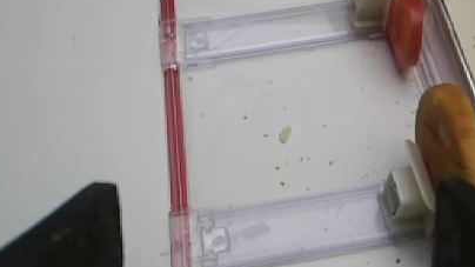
**Question:** tcp to the smooth round tomato slice seen at (407, 8) along the approach axis, how far
**Answer:** 23.2cm.

**Question:** Left of the end effector or right of it, where's the smooth round tomato slice seen at (407, 8)?
**Answer:** It's right for the smooth round tomato slice seen at (407, 8).

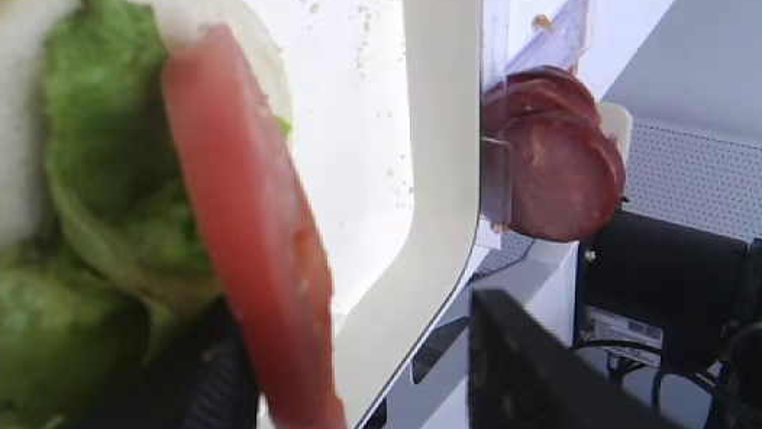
**Question:** Left of the end effector or right of it, where's the tomato slice?
**Answer:** It's left for the tomato slice.

